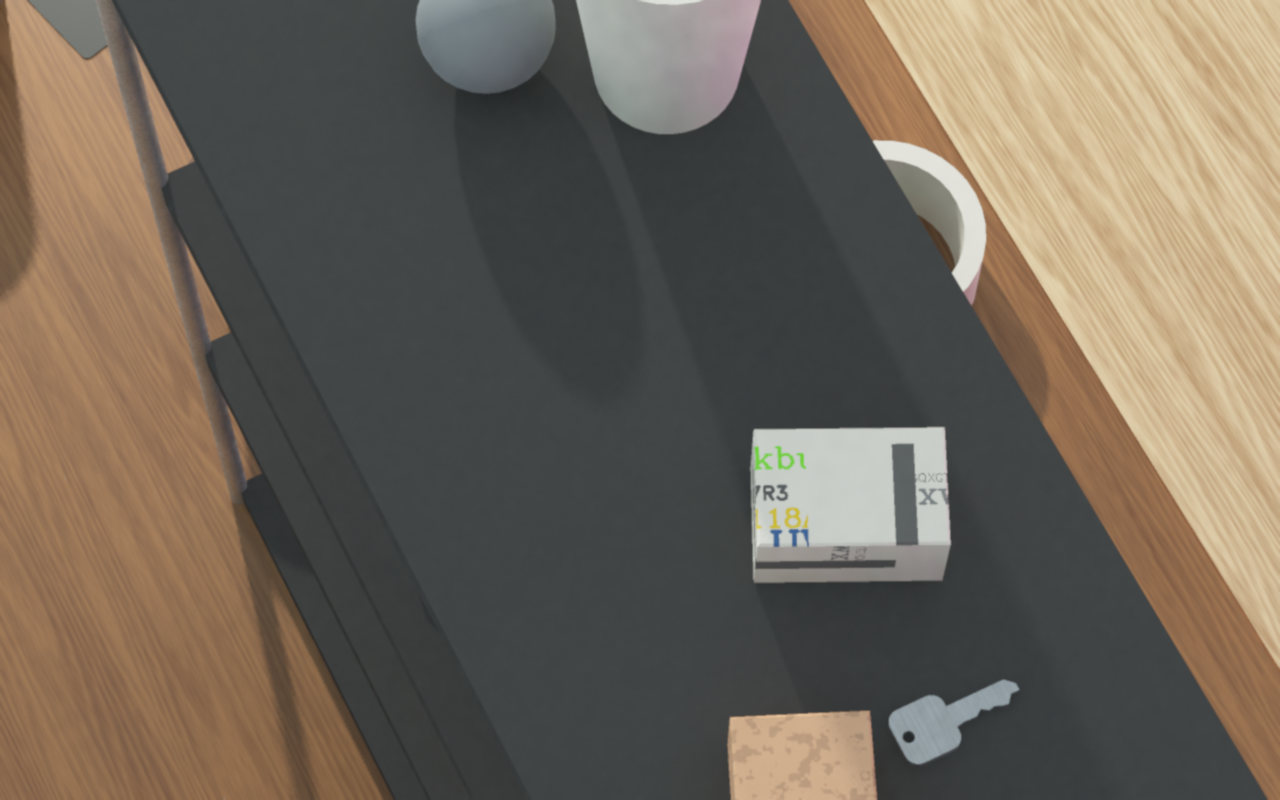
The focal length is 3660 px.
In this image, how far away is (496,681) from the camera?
116.9 cm

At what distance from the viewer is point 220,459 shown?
167.8 centimetres

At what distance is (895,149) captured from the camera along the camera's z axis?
1.745 m

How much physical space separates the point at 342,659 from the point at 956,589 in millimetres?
556

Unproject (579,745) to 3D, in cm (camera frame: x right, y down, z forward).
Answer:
(-1.9, 10.9, 116.1)

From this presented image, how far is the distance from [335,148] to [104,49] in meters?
0.605

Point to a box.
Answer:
(849,505)

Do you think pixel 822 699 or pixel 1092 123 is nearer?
pixel 822 699

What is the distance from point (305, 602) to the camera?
5.547 feet

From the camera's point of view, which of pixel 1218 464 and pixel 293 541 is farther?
pixel 1218 464

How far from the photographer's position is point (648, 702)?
116.6cm

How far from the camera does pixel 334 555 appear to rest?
5.014 ft

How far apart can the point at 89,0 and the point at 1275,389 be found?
0.965m

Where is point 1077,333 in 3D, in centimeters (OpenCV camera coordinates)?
(29.6, -4.5, 247.8)

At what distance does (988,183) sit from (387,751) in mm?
979

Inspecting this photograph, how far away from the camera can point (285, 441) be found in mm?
1548

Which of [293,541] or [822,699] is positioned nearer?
[822,699]

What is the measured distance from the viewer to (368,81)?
1.253 meters
